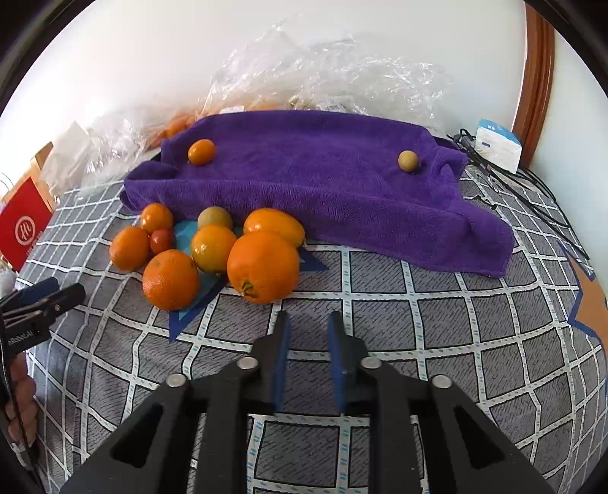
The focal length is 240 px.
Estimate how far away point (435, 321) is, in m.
0.126
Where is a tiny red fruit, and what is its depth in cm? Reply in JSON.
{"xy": [162, 240], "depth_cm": 15.6}
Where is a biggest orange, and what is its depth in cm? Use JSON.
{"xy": [263, 266], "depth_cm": 11.9}
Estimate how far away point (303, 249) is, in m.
0.168
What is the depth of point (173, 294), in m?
0.122
